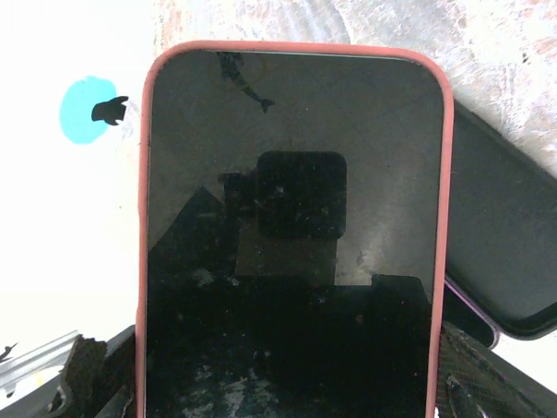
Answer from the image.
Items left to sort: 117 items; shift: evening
Input: The phone near (x=292, y=248) closer than 4 inches to the lens? Write 1 for yes and 0 for no.
Output: 1
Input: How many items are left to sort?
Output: 117 items
Input: If I'm looking through this camera, how far away is the spot at pixel (x=179, y=33)? (Unit: inches)
Output: 12.1 inches.
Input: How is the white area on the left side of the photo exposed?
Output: Very bright, overexposed
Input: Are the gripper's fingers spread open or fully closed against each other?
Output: Open
Input: Tell me the distance from the viewpoint to the spot at pixel (x=526, y=195). (Unit: inches)
Output: 6.7 inches.
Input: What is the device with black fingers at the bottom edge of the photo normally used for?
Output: It is used for grasping and holding objects.
